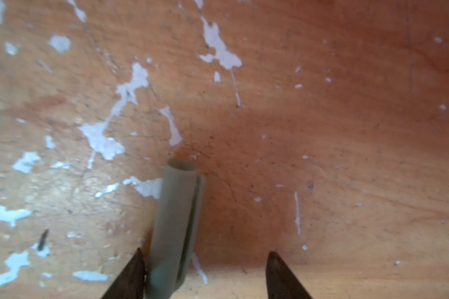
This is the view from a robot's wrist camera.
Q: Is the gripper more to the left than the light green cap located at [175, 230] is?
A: no
